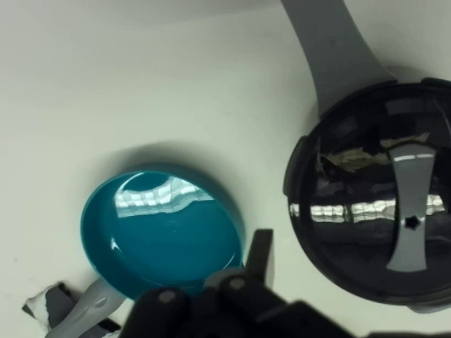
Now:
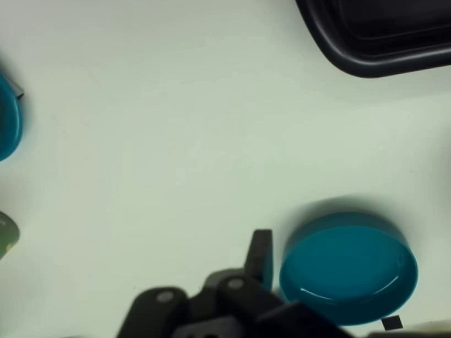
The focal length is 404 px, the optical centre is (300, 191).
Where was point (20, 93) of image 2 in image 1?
out of view
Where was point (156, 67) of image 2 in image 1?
out of view
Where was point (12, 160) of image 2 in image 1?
out of view
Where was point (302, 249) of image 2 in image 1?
[114, 209]
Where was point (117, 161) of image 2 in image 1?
out of view
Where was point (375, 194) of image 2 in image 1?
[191, 141]
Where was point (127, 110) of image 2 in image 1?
out of view
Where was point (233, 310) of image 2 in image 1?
on the gripper
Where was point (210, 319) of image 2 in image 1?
on the gripper
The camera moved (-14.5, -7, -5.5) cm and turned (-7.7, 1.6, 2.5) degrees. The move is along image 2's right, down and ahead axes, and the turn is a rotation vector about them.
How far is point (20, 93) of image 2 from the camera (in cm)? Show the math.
Match in image 1: out of view, so can't triangulate
Estimated depth ≈ 27.6 cm
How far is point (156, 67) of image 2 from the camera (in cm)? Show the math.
Match in image 1: out of view, so can't triangulate
Estimated depth ≈ 26.8 cm
